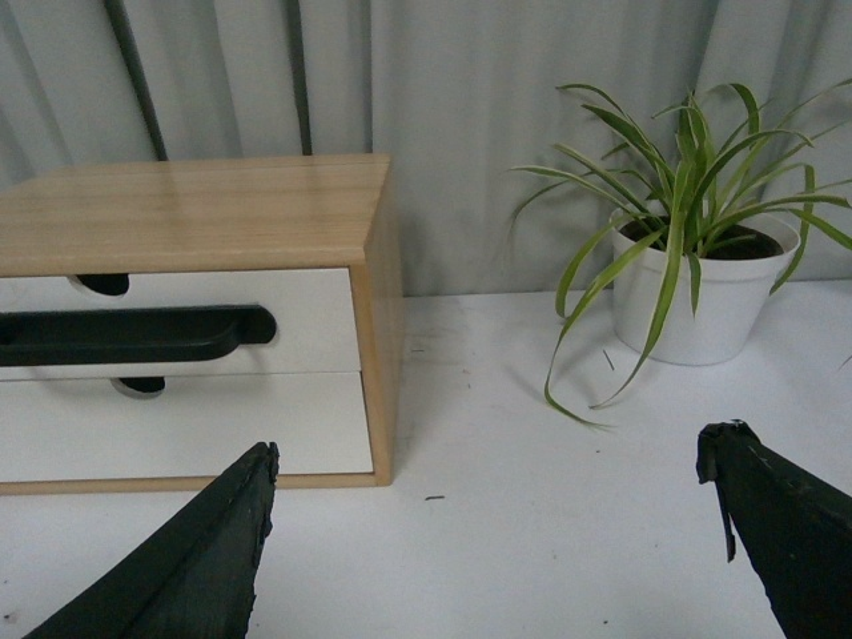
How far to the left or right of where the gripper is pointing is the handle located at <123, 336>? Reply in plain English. 7.9 inches to the left, roughly.
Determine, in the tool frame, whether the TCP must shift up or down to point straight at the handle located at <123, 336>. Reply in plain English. You'd move down.
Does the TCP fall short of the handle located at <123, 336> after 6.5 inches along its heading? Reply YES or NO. YES
